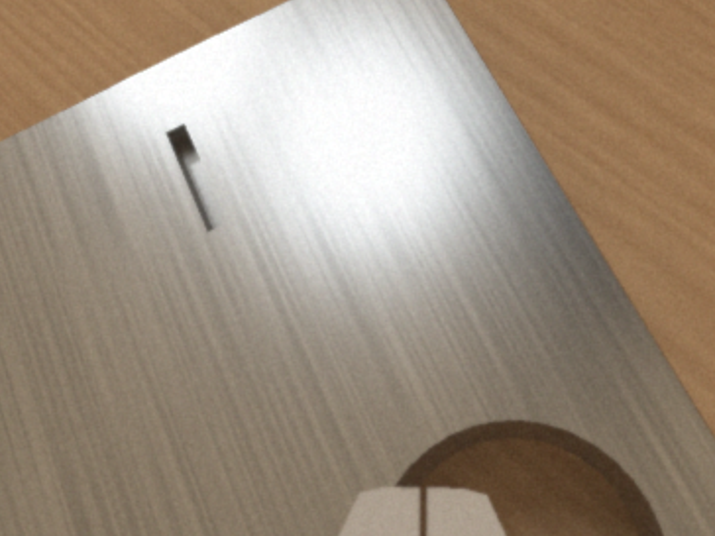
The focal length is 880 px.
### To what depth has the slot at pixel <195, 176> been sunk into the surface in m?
0.007

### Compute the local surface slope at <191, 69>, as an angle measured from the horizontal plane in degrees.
0

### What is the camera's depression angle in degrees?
71

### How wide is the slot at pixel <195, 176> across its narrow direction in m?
0.004

